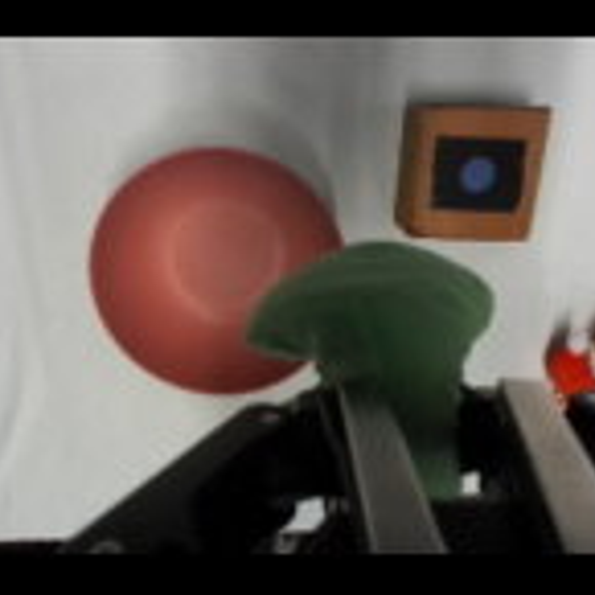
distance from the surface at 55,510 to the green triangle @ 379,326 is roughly 45.4 centimetres
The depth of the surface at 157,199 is 35.2 centimetres.
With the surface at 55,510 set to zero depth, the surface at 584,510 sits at -38.3 centimetres.
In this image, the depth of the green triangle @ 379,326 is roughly 13.4 centimetres.
